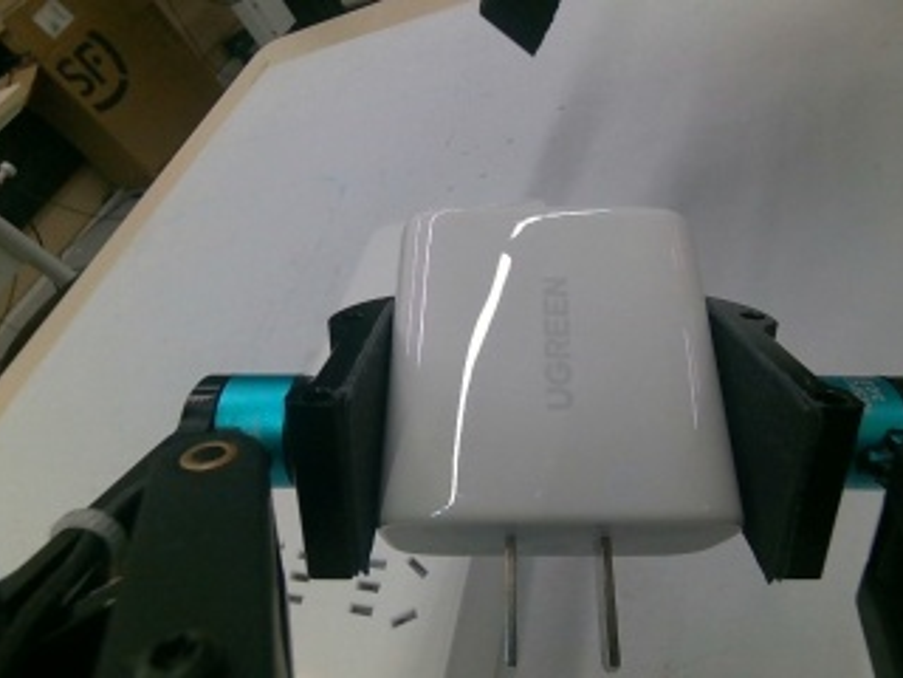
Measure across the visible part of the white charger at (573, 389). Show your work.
Physical size ≈ 4.2 cm
Edge pixels: (390, 385), (720, 393)
Apparent size = sqrt((720 - 390)^2 + (393 - 385)^2) = 330 px
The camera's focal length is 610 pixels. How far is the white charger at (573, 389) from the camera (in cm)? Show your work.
Distance from the camera = focal length * physical size / apparent size = 610 * 4.2 / 330 = 7.8 cm
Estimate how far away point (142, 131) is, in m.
2.282
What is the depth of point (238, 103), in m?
0.552
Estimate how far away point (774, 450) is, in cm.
6.6
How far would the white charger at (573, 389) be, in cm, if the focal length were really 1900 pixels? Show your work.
Distance from the camera = focal length * physical size / apparent size = 1900 * 4.2 / 330 = 24.2 cm
